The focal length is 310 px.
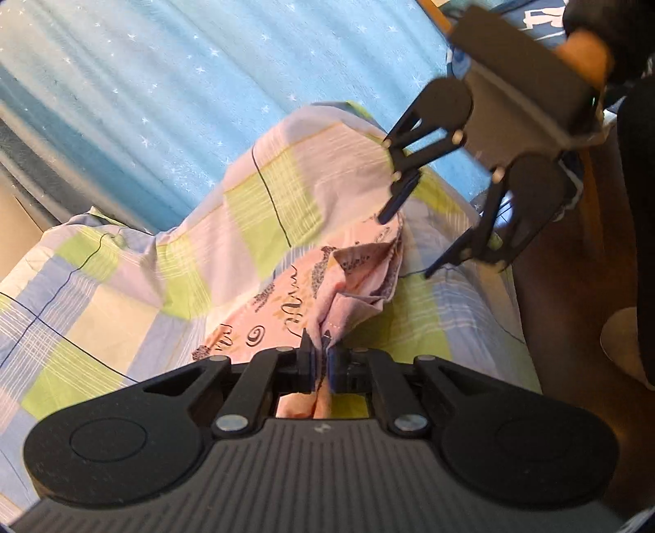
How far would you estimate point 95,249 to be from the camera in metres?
0.597

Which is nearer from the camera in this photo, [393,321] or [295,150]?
[393,321]

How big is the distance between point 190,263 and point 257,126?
35.7 cm

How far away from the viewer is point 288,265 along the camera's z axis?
48.1cm

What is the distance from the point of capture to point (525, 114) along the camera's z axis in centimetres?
13.2

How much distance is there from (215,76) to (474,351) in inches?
28.77

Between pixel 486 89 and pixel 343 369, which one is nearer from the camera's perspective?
pixel 343 369

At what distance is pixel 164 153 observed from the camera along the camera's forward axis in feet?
2.266

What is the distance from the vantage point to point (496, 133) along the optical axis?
0.506ft

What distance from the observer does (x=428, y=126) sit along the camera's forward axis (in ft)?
0.612

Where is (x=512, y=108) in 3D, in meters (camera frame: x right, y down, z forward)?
(0.112, -0.091, 0.137)

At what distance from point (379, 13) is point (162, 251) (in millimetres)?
755

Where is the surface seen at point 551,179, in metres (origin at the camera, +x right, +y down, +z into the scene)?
(0.132, -0.048, 0.136)

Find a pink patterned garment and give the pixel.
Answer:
(287, 304)

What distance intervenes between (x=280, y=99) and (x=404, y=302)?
57.1 cm

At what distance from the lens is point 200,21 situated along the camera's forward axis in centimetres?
49.3

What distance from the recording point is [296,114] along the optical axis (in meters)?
0.475
